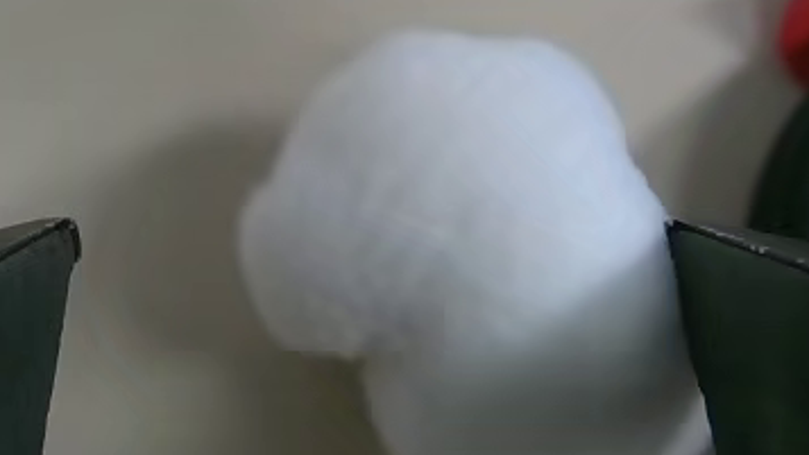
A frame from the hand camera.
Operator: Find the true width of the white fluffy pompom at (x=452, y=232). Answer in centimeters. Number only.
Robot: 5.5
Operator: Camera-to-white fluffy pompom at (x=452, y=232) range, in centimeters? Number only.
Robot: 9.2
